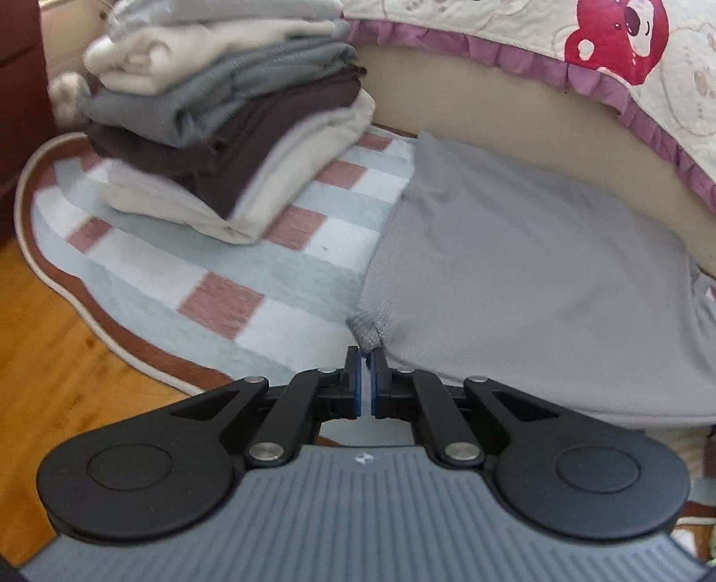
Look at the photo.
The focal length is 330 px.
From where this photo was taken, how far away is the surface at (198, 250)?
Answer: It's about 333 millimetres away.
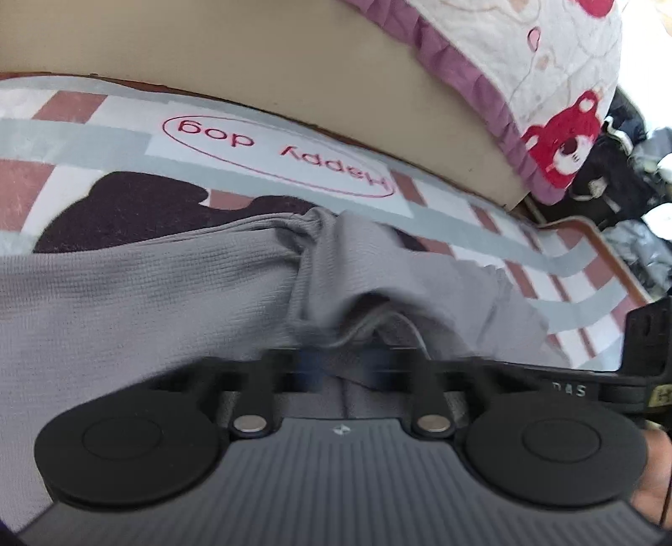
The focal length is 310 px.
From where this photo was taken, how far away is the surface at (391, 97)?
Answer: It's about 381 millimetres away.
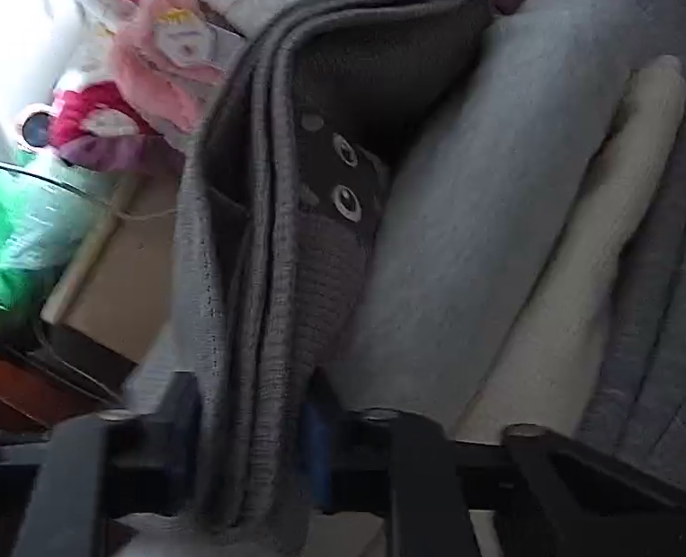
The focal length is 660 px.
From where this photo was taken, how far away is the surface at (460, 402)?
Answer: It's about 175 millimetres away.
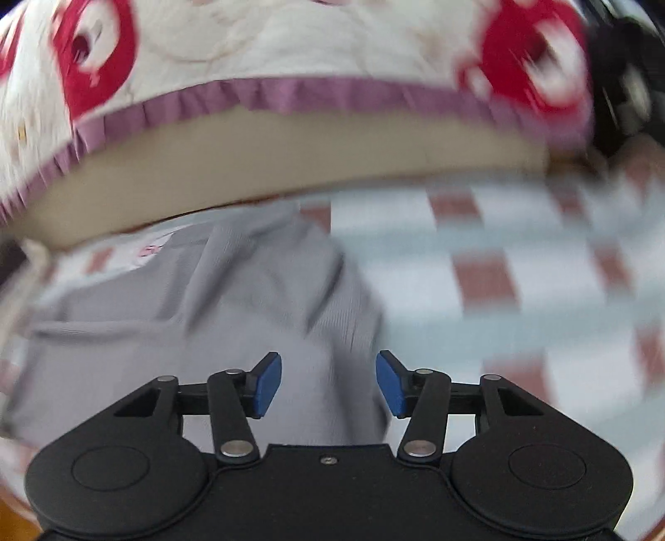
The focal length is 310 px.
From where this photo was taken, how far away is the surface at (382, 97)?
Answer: It's about 325 millimetres away.
